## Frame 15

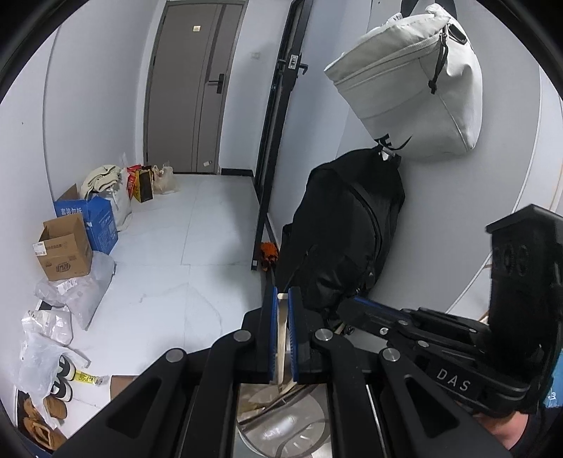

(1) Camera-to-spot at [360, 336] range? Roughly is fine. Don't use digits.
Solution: fifty centimetres
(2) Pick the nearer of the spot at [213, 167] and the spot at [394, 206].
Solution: the spot at [394, 206]
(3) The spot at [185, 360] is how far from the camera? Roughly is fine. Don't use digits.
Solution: six centimetres
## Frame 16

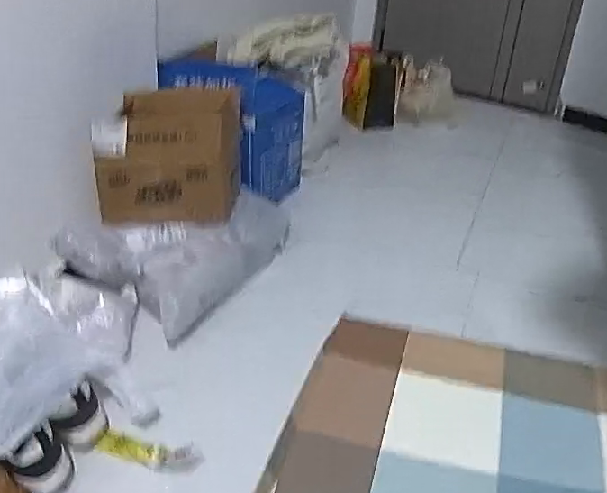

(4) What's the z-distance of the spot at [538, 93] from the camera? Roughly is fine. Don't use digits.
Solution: two hundred twenty-eight centimetres
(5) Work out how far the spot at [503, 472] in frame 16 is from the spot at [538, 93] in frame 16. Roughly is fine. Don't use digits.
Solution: two hundred thirty-six centimetres
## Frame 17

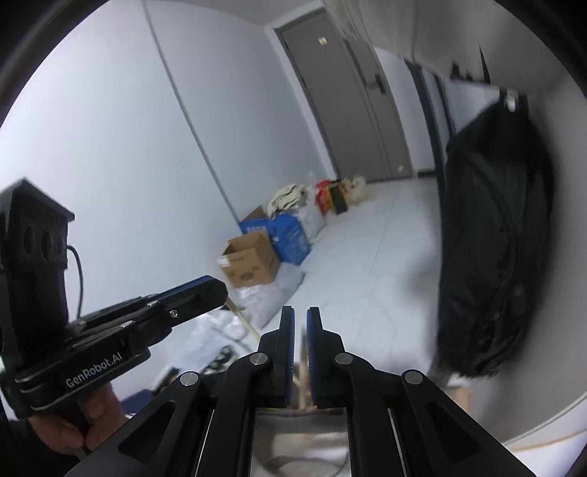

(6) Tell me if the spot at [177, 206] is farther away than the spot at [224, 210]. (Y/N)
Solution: N
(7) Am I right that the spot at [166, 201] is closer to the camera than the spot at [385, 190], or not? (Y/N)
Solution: Y
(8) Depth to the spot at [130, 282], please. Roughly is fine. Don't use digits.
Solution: eighty-two centimetres
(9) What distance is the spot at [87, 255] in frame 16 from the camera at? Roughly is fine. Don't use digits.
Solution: one hundred three centimetres
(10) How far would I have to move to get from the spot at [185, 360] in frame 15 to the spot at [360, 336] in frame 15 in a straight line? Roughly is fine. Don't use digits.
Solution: fifty-four centimetres
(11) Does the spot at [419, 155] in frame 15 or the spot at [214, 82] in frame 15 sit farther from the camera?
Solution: the spot at [214, 82] in frame 15
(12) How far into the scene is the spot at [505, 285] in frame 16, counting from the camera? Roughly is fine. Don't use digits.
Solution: one hundred fourteen centimetres
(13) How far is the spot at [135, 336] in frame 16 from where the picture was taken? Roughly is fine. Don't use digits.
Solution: one hundred centimetres
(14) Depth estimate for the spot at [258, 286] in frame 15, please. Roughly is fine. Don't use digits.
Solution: one hundred five centimetres
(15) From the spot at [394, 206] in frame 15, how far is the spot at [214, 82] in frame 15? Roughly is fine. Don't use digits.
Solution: two hundred fifteen centimetres
